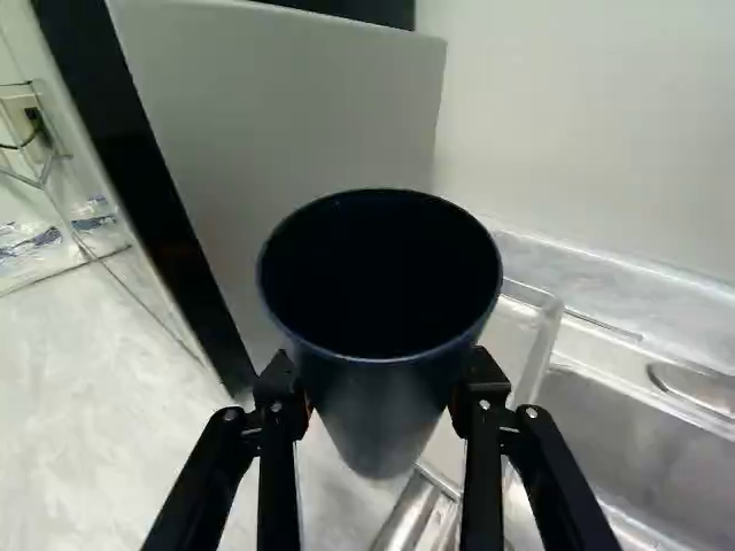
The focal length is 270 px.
What distance separates the sink @ column 642, row 449 from the camera? [cm] -> 31.1 cm
Which has the larger depth value, the spot at column 593, row 522 or the spot at column 226, row 397? -> the spot at column 226, row 397
How far would I have to move to get from the spot at column 226, row 397 to the sink @ column 642, row 449 in a straight line? [cm] -> 46.5 cm
From the camera, how far is the spot at column 664, row 47? [cm] -> 26.0 cm
Please determine how far apart the spot at column 85, row 277 and the spot at column 664, row 47 are. [cm] -> 84.2 cm
Determine whether the spot at column 595, row 106 or the spot at column 85, row 277 is closer to the camera. -> the spot at column 595, row 106
Compare the depth of the spot at column 232, row 498 and the spot at column 67, row 198; which is closer to the camera? -> the spot at column 232, row 498
Please estimate how far the spot at column 595, row 106 lies from the spot at column 67, row 198. [cm] -> 85.1 cm
